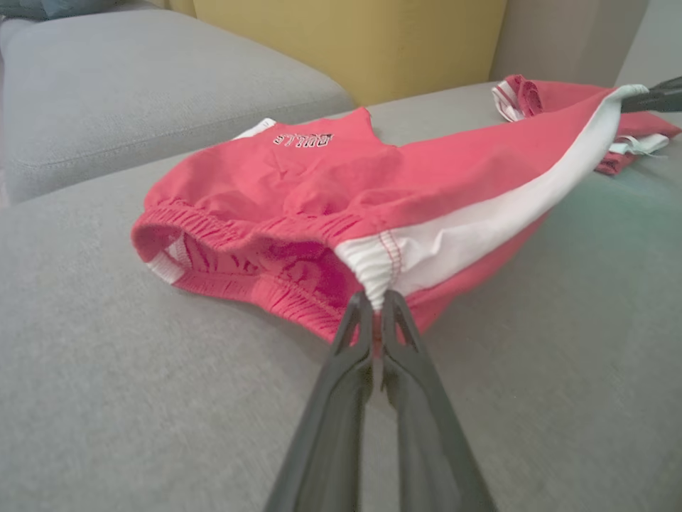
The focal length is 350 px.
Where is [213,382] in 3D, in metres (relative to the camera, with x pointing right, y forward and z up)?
(-0.065, 0.183, -0.065)

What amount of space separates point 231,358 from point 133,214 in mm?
171

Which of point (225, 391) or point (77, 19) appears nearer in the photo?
point (225, 391)

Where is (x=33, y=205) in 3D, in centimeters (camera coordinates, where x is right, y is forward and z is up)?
(-27.2, 32.6, 4.4)

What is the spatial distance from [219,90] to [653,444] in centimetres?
67.8

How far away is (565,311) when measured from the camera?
0.704ft

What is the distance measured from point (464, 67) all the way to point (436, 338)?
69.6cm

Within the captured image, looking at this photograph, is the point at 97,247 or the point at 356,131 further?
the point at 356,131

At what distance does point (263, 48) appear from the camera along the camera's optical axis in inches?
32.50

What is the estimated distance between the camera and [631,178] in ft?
1.094

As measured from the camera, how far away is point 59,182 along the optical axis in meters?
0.480

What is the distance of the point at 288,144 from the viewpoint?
0.352 metres

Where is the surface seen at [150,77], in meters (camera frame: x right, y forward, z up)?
(-0.317, 0.615, 0.298)

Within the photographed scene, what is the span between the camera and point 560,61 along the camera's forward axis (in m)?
0.661

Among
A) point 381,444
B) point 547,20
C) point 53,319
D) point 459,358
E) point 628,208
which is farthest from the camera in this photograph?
point 547,20

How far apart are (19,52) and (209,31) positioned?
44.2 centimetres

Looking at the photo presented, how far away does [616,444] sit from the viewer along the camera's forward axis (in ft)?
0.538

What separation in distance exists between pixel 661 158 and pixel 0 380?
612 millimetres

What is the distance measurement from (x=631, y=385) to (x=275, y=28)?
40.00 inches

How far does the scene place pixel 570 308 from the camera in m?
0.216

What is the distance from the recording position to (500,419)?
0.170 metres

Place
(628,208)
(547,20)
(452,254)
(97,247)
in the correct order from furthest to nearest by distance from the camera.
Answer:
(547,20)
(628,208)
(97,247)
(452,254)

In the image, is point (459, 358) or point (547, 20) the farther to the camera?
point (547, 20)
